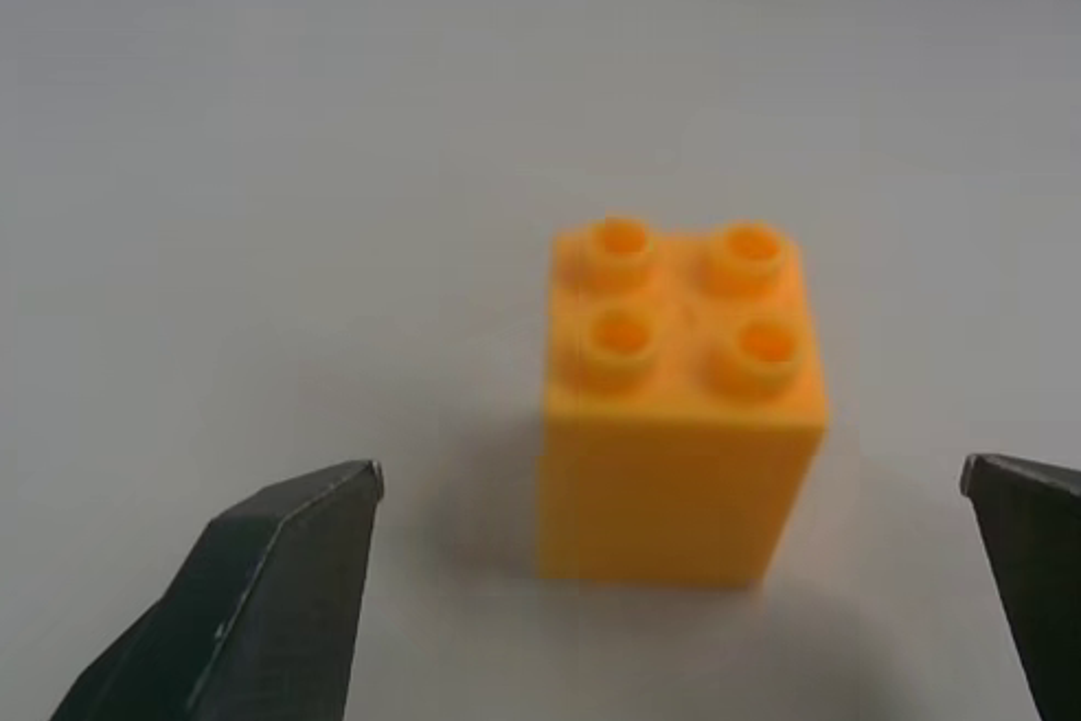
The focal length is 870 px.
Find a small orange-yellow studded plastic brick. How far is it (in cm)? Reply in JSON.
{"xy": [683, 371], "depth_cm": 9.7}
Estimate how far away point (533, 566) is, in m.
0.115
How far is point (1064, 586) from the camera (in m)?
0.079
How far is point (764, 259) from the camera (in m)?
0.108
